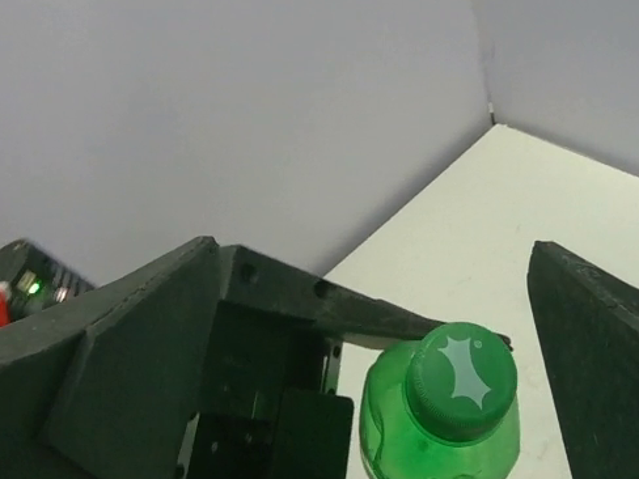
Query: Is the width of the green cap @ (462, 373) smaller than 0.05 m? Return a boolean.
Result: True
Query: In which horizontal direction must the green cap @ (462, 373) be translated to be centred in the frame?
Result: left
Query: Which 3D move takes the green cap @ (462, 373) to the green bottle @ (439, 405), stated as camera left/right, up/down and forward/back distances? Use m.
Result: left 0.007; down 0.007; back 0.003
